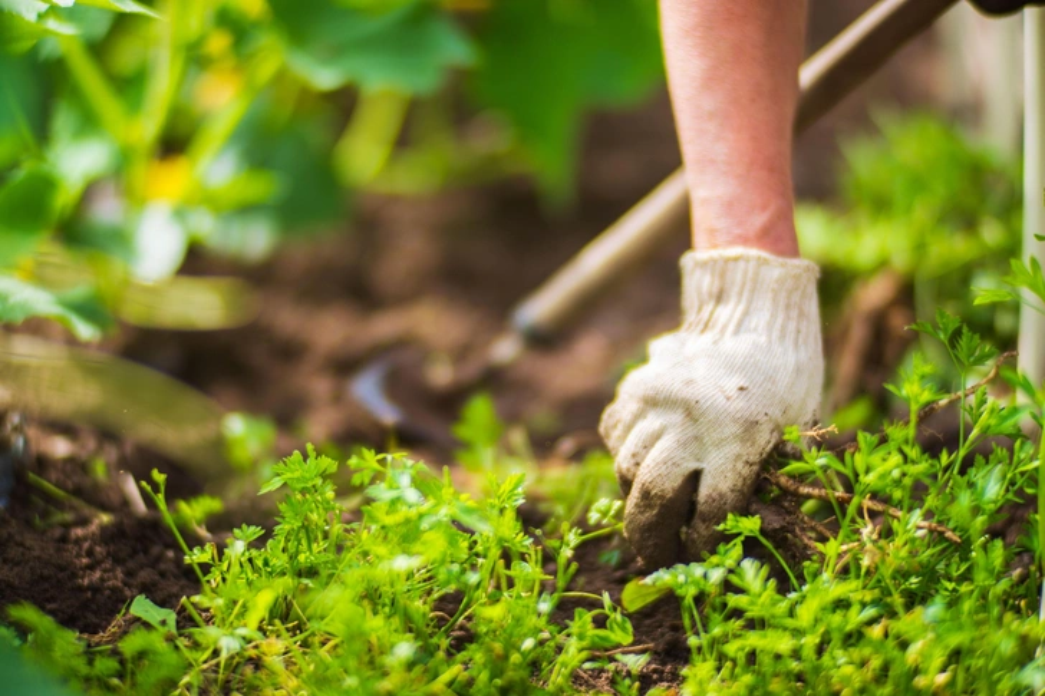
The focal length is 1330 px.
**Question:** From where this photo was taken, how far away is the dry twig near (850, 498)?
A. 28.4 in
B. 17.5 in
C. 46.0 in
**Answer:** A

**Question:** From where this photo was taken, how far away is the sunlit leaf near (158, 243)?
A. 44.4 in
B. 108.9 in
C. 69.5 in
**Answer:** A

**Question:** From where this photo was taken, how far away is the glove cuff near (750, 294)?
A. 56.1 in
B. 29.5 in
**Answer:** B

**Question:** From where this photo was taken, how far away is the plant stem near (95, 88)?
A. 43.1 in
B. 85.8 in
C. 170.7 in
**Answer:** A

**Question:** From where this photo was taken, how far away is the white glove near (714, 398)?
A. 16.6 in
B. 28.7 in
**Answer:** B

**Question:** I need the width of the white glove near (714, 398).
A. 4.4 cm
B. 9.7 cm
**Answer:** B

